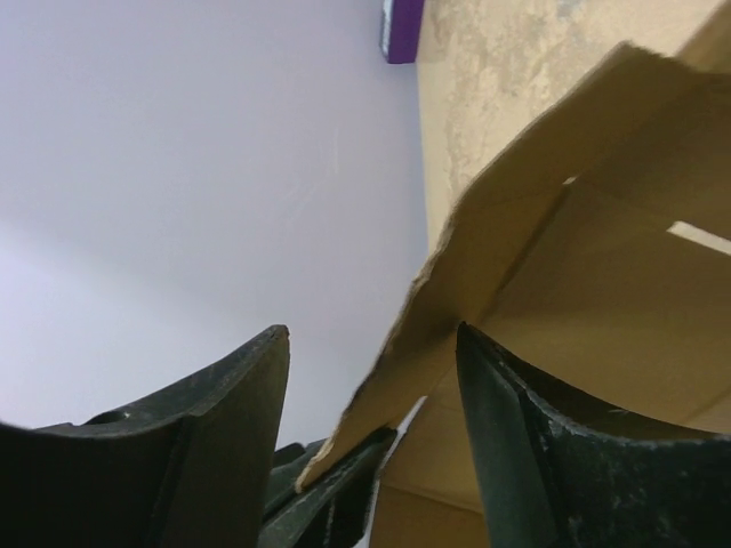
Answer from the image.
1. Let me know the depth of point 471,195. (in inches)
about 4.2 inches
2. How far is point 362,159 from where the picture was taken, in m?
about 0.636 meters
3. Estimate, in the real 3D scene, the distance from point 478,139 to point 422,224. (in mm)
about 240 millimeters
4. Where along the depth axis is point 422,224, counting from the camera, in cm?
about 66.3 centimeters
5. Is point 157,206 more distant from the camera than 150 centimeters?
no
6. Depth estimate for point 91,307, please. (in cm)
about 61.3 centimeters
